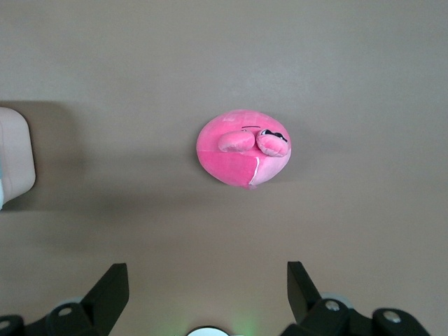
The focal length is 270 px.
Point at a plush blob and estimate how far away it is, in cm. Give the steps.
Pixel: (234, 157)
Edges: (214, 118), (272, 176)
Size in the image = √((272 − 214)² + (176 − 118)²) = 82 px
Real size ≈ 16.1 cm
Depth = focal length × real size ÷ size in the image = 270 × 16.1 ÷ 82 = 53.0 cm
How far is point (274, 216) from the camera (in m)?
0.654
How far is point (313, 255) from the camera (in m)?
0.673
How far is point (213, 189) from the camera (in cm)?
64.1
